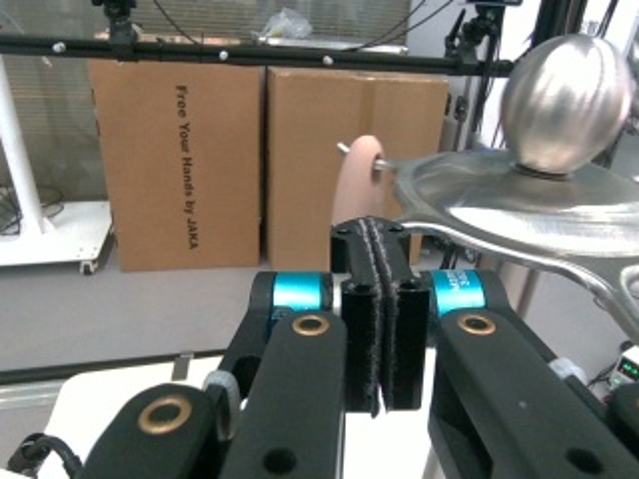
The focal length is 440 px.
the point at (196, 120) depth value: 172.2 cm.
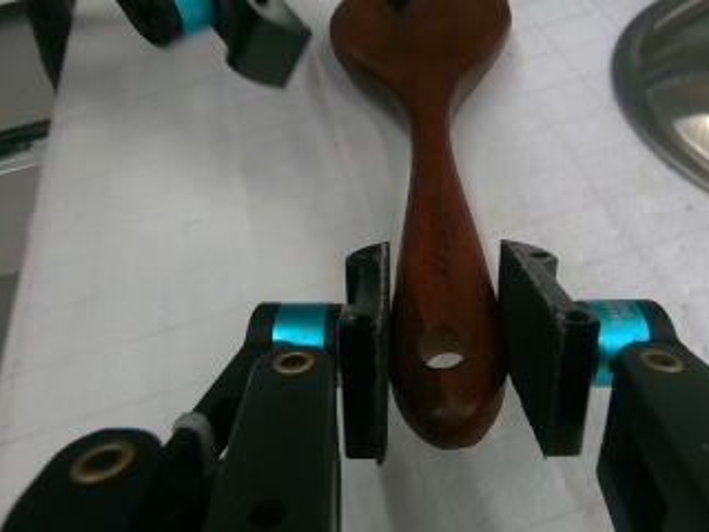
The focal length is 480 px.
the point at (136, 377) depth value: 14.5 cm.
